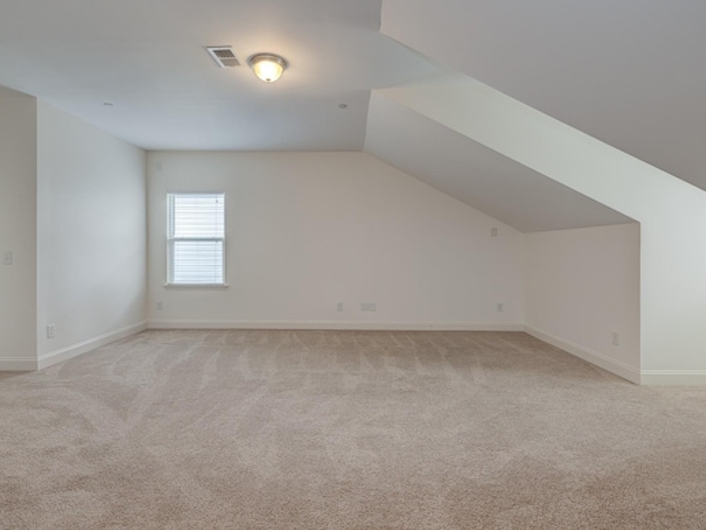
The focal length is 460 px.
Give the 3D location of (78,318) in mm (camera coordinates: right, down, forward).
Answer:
(-3046, 597, 5055)

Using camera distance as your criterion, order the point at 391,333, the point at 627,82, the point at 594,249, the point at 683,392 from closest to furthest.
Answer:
the point at 627,82 < the point at 683,392 < the point at 594,249 < the point at 391,333

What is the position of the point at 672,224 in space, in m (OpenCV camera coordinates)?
(2.72, -0.34, 4.00)

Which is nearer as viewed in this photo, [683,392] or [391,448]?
[391,448]

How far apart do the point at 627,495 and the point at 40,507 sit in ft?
8.69

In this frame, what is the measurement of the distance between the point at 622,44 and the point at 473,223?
480 centimetres

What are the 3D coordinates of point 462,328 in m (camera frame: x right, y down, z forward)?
(1.59, 0.93, 6.81)

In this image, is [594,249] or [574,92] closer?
[574,92]

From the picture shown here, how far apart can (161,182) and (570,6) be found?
20.0 ft

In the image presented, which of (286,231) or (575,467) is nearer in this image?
(575,467)

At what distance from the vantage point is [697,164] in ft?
8.82

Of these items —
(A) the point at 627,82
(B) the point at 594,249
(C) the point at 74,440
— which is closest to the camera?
(A) the point at 627,82

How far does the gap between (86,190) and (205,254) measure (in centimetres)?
198

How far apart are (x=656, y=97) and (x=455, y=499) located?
2167 mm

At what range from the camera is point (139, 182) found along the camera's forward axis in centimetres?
656

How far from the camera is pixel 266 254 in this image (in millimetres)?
6819

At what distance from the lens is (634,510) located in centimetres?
204

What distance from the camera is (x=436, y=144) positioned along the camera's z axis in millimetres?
4832

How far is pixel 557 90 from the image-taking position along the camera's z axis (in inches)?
106

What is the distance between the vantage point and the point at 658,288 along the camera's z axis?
401 cm

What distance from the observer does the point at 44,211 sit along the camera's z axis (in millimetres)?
4468

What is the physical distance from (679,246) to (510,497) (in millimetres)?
3038

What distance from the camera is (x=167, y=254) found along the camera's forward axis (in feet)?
22.3
